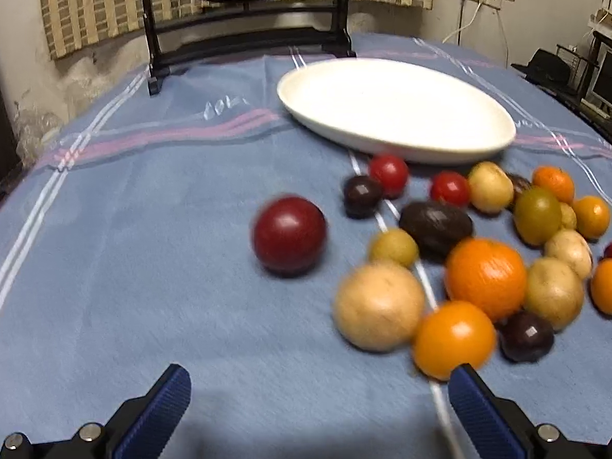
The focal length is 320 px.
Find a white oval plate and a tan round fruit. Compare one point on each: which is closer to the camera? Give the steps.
White oval plate: pixel (371, 105), depth ≈ 32.0 cm
Tan round fruit: pixel (379, 300), depth ≈ 13.7 cm
Compare the depths: 13.7 < 32.0
Answer: tan round fruit
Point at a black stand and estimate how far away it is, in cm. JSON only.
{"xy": [334, 40], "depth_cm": 47.2}
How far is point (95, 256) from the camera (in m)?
0.186
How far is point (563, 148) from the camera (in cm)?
30.2
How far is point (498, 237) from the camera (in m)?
0.202
